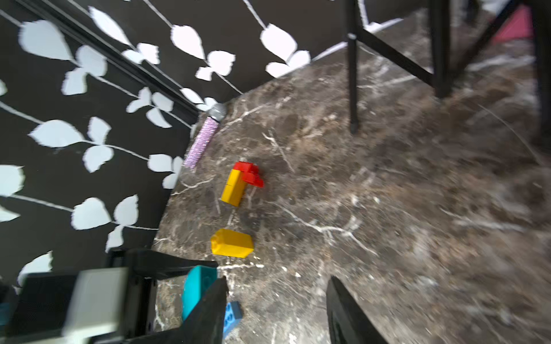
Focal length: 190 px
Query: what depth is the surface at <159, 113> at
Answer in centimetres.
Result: The depth is 79.1 centimetres.
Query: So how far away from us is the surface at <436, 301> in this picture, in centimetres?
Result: 20.5 centimetres, roughly.
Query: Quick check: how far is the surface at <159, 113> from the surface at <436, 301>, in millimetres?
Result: It comes to 939 millimetres.
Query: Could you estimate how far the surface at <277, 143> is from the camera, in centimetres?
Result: 45.9 centimetres, roughly.
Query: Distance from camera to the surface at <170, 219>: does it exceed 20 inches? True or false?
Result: True
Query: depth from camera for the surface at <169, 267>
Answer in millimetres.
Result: The surface at <169, 267> sits about 200 millimetres away.
